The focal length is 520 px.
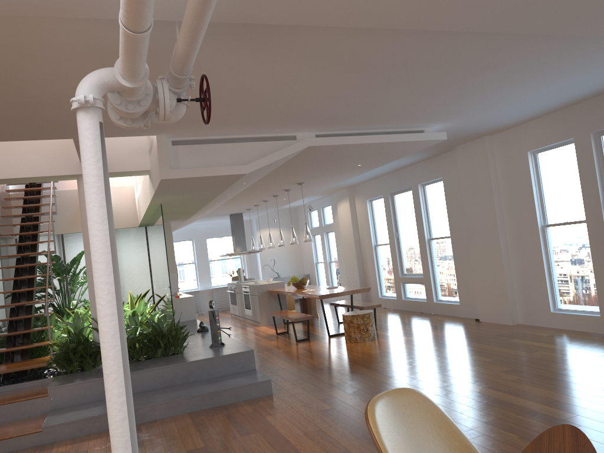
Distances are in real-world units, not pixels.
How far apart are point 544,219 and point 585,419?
3.79m

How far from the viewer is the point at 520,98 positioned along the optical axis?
18.2 ft

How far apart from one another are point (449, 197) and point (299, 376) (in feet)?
14.0

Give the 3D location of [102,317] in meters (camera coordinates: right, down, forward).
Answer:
(-0.84, 0.38, 2.21)

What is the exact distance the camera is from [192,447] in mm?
3999

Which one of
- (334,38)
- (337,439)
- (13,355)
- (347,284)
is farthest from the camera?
(347,284)

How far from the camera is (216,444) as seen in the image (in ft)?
13.2

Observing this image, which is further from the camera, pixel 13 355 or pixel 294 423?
pixel 13 355

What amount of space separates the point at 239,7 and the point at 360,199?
9171 millimetres

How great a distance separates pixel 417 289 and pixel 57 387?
666cm

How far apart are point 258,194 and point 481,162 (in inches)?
157

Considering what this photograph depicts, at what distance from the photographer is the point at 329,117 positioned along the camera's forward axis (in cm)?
533

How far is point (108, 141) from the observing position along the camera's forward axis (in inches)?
240

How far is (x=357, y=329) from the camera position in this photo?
24.5 feet

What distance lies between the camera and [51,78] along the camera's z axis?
3.42 metres

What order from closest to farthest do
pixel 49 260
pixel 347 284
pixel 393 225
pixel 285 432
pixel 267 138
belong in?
pixel 285 432
pixel 267 138
pixel 49 260
pixel 393 225
pixel 347 284

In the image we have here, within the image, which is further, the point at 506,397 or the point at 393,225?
the point at 393,225

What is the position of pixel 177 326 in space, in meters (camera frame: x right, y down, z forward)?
(-1.47, 1.18, 6.19)

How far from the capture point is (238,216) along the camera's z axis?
12840 mm

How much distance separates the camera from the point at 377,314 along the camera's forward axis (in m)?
10.2

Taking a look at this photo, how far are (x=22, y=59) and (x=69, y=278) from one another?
6.94 metres

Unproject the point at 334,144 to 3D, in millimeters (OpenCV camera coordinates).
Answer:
(359, -912, 5836)
